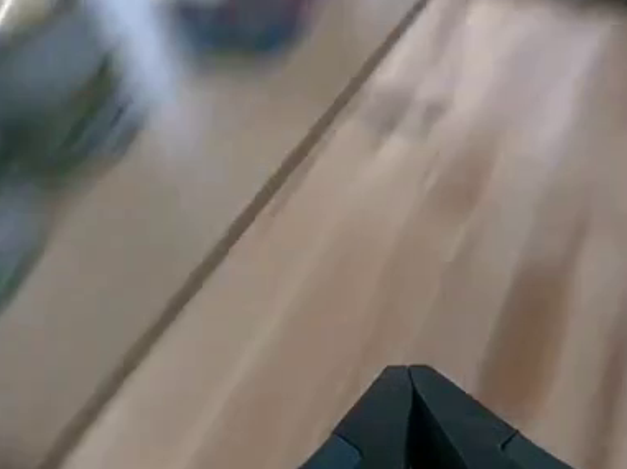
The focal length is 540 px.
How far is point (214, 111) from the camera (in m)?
0.477
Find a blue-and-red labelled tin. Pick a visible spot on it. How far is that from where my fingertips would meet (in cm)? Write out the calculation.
Where the fingertips would meet: at (412, 393), depth ≈ 11.0 cm
Blue-and-red labelled tin: at (255, 25), depth ≈ 55.7 cm
Forward = object depth - fingertip depth = 55.7 - 11.0 = 44.7 cm
Right of the fingertips ≈ -12.3 cm
Down from the fingertips ≈ -30.7 cm
Total distance = √(forward² + right² + down²) = √(44.7² + (-12.3)² + (-30.7)²) = 55.6 cm
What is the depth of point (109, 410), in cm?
31.9
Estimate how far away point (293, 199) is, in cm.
42.0
